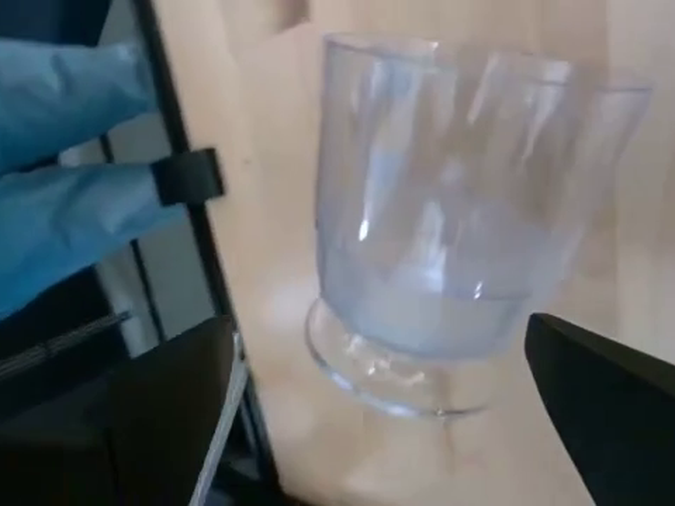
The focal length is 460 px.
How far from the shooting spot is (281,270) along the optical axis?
0.704ft

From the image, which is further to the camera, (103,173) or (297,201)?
(103,173)

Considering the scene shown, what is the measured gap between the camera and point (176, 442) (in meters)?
0.076

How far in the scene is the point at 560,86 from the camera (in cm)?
12.3

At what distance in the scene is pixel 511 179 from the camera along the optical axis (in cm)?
13.6

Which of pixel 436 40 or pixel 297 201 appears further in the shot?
pixel 297 201

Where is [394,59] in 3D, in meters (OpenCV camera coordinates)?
(0.018, -0.061, 0.145)

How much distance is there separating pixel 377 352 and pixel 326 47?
4.81 inches

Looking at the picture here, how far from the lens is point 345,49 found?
0.513 feet

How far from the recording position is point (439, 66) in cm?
13.8

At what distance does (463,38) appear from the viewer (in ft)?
0.442

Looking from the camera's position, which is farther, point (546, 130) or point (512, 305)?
point (512, 305)

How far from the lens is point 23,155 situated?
2.031 feet

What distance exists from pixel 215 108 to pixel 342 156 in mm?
79

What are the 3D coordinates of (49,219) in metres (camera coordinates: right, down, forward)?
(-0.385, -0.044, 0.602)

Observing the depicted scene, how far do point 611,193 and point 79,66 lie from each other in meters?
0.713

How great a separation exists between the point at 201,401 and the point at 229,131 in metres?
0.150
